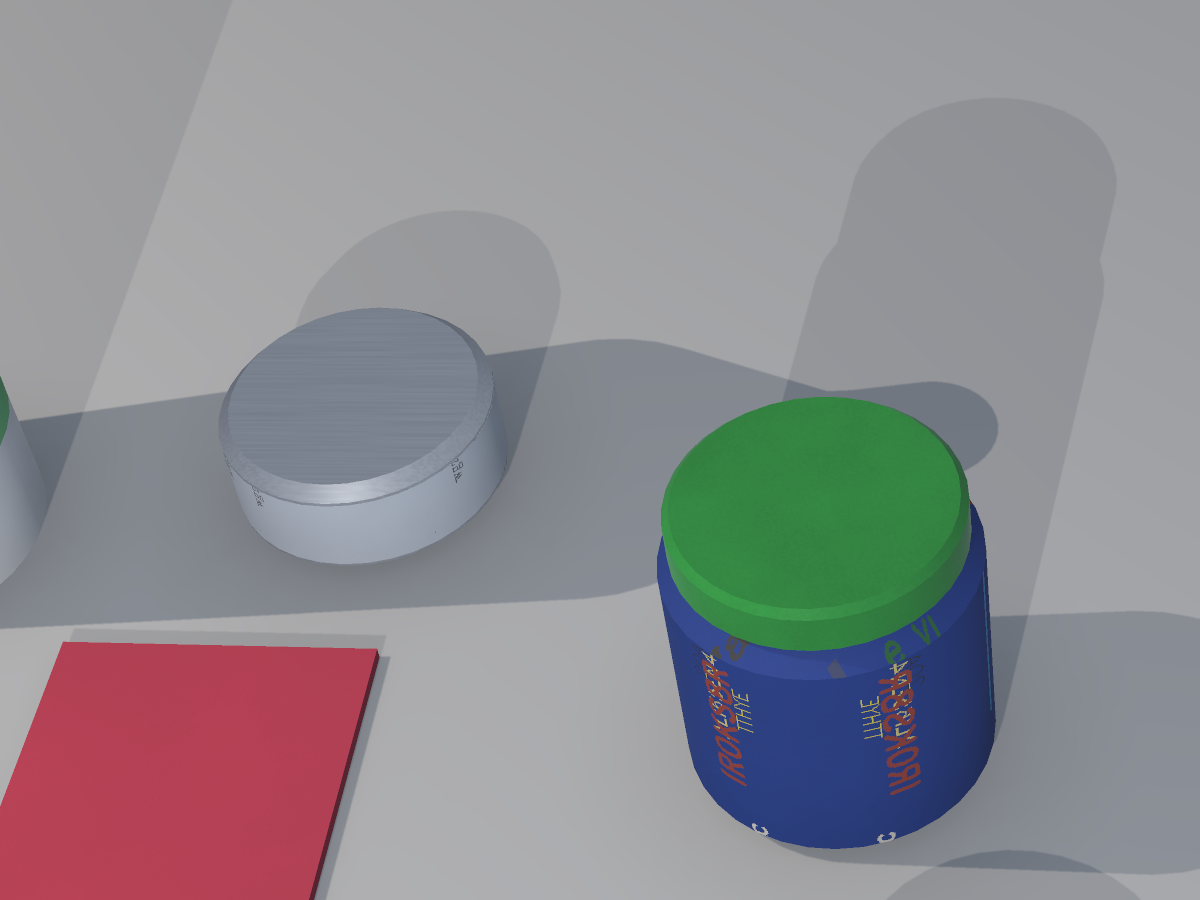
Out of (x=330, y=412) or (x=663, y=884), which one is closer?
(x=663, y=884)

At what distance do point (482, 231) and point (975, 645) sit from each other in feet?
0.974

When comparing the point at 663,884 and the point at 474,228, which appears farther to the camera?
the point at 474,228

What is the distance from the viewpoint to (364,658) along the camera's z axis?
29.62 inches

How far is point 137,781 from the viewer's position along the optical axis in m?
0.732

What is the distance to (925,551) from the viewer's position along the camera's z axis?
62.8cm

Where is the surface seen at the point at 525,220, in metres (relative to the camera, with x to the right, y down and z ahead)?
(-0.025, -0.078, 0.889)

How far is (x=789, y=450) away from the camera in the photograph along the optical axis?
0.659 meters

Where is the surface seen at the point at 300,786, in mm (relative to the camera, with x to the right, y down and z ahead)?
(-83, 93, 722)

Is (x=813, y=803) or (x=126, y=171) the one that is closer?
(x=813, y=803)

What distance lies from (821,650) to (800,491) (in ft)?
0.139

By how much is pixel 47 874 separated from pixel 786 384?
0.270 meters

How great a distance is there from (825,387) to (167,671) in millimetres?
220

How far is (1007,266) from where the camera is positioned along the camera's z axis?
0.838 m

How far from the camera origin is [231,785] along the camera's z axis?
726 millimetres

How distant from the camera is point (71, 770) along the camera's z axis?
738 millimetres

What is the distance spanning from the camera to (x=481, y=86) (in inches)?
37.30
